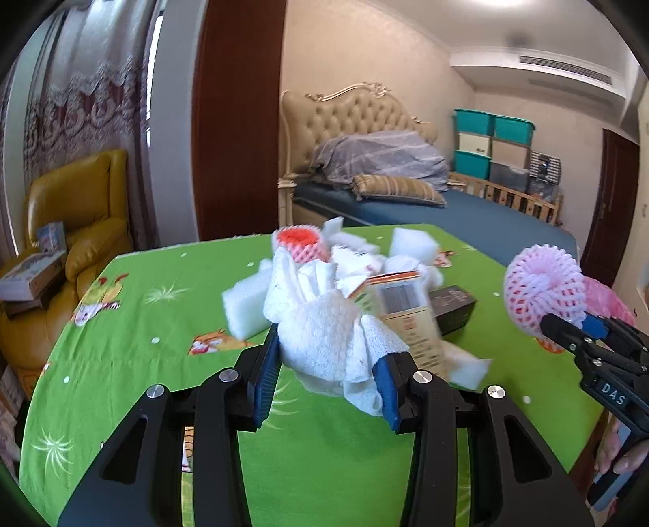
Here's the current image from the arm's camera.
### Estimate depth: point (478, 203). [metres]
Roughly 1.738 m from the viewpoint.

### The green tablecloth located at (134, 365) and the crumpled white paper towel located at (321, 328): which one is nearer to the camera?
The crumpled white paper towel.

### Find the distance between the black box located at (452, 310) and the camera. [metres]
Around 0.248 m.

### distance from the black box located at (452, 310) to the green tablecloth located at (134, 365)? [metres]
0.353 m

### What's the camera depth reading for point (136, 219)? [metres]
It's 1.282 m away.

### how far away is the crumpled white paper towel located at (321, 328) from point (371, 142)
[metres]
It's about 1.893 m.

